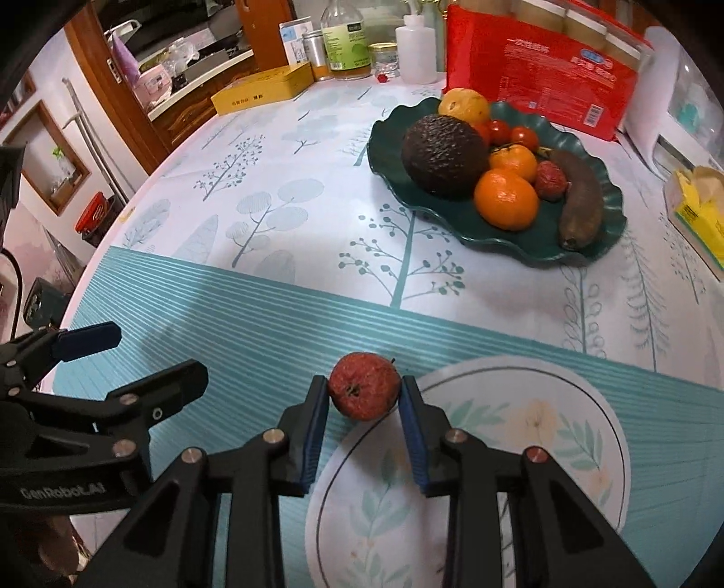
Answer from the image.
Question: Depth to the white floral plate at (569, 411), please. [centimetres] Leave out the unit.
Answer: 12

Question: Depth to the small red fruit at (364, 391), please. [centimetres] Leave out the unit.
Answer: 10

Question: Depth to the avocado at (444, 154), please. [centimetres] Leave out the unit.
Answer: 15

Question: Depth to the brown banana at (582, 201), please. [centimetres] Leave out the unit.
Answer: 14

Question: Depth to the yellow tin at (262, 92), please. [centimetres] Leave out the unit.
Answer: 34

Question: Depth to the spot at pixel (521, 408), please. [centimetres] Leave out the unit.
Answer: 13

